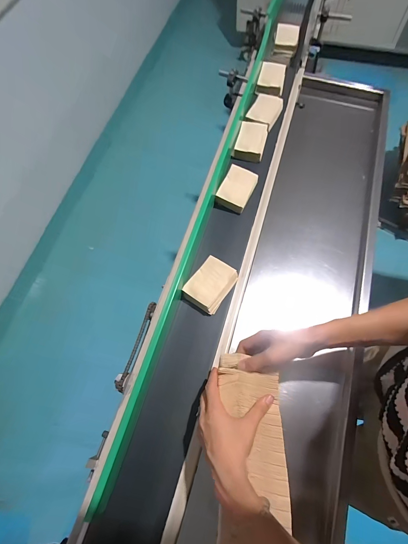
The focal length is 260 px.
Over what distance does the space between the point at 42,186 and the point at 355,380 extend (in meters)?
2.043

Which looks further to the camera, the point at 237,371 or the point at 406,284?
the point at 406,284

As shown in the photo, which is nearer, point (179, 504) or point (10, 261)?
point (179, 504)

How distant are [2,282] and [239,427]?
1.255m

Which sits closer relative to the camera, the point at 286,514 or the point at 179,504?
the point at 286,514

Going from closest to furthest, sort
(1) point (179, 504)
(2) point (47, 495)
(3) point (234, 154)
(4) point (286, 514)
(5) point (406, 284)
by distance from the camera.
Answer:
1. (4) point (286, 514)
2. (1) point (179, 504)
3. (3) point (234, 154)
4. (2) point (47, 495)
5. (5) point (406, 284)

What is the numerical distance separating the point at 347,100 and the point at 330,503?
3.480ft

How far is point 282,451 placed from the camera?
327 millimetres

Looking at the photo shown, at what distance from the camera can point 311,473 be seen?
1.597 feet

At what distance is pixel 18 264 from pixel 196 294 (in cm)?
107.5

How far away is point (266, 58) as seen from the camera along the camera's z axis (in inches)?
35.04

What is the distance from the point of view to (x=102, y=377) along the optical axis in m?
1.236

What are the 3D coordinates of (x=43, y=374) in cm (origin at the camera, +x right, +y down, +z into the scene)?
(-71.9, 49.2, 113.1)

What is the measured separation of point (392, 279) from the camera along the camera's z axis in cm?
143.7

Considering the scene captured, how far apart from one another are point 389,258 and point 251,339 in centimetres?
147.3

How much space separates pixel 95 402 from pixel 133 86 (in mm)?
1687

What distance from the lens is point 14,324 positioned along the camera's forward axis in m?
1.138

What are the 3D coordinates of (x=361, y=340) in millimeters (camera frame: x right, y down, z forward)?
(234, 108, 348)

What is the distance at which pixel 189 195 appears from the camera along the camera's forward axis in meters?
1.907

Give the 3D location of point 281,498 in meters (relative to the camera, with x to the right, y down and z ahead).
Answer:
(0.109, 0.319, 0.291)

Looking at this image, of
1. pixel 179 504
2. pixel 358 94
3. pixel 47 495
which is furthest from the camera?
pixel 47 495

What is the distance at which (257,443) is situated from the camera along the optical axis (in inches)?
13.26

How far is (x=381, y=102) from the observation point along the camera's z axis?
2.694 ft
